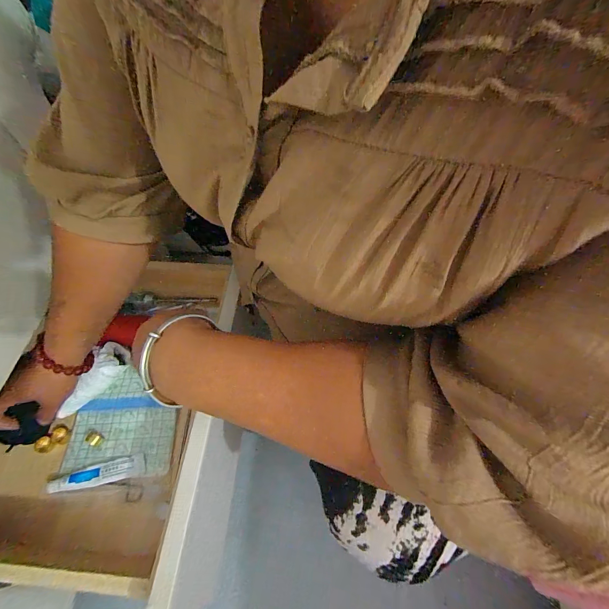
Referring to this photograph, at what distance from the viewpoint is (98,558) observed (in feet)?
1.079

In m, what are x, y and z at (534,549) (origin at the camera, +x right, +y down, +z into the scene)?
(0.081, 0.086, 0.109)

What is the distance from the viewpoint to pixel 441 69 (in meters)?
0.082

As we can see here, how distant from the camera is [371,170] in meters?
0.105

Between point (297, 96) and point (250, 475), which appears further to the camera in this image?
point (250, 475)

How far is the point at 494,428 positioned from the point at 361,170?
11.3 cm

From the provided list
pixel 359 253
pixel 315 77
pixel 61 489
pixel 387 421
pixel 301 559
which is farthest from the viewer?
pixel 301 559

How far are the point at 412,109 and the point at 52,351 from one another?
400 mm

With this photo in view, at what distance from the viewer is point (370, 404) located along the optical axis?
0.155 metres

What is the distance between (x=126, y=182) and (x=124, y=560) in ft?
1.256

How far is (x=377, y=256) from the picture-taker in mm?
118

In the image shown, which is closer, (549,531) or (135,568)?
(549,531)

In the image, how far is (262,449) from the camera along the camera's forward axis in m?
0.542

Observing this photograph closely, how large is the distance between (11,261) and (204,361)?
0.957 ft

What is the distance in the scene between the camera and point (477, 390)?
4.87 inches

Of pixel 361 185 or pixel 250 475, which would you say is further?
pixel 250 475

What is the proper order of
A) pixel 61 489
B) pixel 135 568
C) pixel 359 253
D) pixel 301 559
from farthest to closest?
pixel 301 559
pixel 61 489
pixel 135 568
pixel 359 253

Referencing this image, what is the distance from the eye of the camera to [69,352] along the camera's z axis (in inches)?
13.22

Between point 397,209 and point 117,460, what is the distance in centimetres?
44.1

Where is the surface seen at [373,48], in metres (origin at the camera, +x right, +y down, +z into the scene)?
(0.019, -0.071, 0.086)

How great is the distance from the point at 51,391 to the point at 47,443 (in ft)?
0.317

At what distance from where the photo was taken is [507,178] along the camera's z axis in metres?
0.082

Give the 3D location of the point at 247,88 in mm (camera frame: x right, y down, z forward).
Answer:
(-24, -90, 129)
